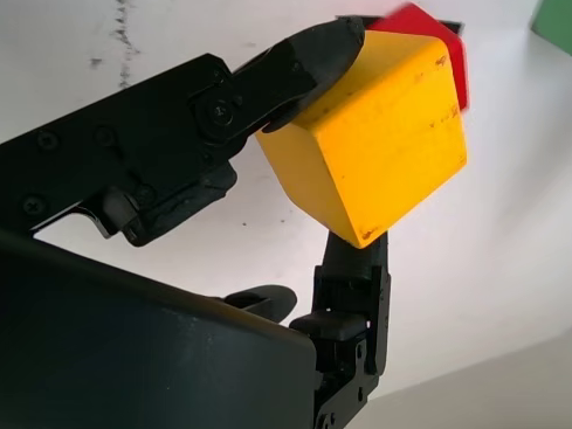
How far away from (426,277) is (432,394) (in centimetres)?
67.7

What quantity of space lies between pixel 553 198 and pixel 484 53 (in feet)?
0.798

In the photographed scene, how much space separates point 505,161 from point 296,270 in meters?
0.196

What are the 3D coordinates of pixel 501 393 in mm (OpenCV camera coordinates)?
(501, 417, 1064)

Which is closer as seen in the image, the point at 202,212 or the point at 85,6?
the point at 85,6

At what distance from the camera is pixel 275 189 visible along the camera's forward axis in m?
0.302

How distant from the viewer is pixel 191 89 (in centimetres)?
8.6

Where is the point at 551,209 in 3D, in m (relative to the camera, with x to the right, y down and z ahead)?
(0.276, -0.005, 0.479)

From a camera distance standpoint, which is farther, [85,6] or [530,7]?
[530,7]

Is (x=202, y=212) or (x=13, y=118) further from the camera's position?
(x=202, y=212)

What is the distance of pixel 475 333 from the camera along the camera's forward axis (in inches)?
26.70

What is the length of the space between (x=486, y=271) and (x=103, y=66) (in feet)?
1.538

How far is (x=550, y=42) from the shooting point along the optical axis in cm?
27.8

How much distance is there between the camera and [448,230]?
0.429m

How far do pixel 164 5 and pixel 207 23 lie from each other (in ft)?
0.069

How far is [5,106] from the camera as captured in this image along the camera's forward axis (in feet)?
0.662

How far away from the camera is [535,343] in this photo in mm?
841

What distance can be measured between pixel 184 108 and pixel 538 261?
592 mm

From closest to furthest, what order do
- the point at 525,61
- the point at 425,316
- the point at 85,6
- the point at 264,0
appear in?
the point at 85,6 → the point at 264,0 → the point at 525,61 → the point at 425,316

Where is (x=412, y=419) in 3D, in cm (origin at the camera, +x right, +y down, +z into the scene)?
(27.4, 44.5, 99.2)

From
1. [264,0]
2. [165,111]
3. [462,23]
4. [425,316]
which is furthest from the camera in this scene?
[425,316]

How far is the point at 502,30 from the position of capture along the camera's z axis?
281 mm

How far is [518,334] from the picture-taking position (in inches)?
30.03
